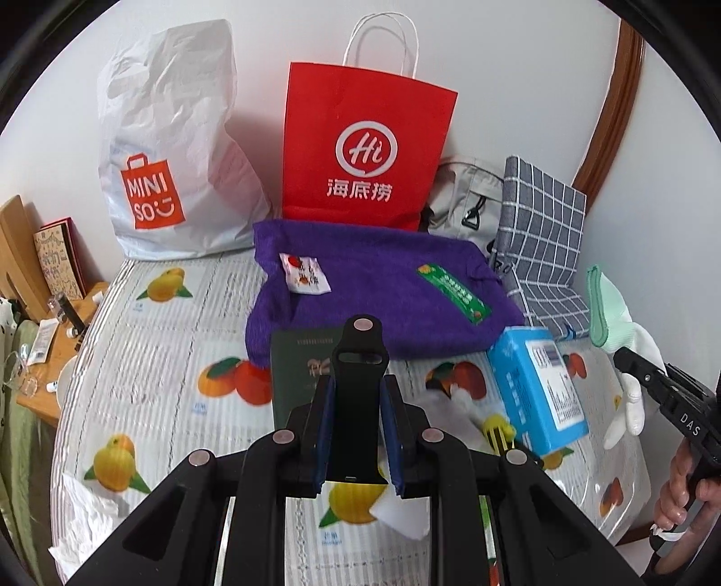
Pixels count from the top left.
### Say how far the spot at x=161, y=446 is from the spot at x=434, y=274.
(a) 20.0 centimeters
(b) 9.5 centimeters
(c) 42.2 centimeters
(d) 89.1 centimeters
c

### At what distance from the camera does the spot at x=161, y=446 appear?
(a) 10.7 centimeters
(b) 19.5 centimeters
b

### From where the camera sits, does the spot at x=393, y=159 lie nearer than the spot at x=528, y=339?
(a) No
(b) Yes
a

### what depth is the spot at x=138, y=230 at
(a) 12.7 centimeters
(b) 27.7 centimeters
b

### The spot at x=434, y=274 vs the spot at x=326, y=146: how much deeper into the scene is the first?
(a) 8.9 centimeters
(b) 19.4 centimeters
a

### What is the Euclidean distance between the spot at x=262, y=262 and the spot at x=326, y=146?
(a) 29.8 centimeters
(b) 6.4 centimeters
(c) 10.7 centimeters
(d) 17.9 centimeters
d

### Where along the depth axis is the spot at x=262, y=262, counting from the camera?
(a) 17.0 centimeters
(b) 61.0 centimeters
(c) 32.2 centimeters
c

